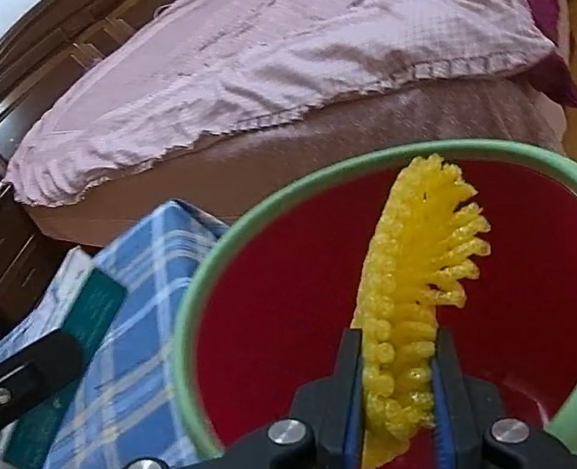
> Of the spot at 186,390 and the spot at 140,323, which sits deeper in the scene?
The spot at 140,323
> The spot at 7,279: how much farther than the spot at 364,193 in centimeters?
140.9cm
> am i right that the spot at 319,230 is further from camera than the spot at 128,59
No
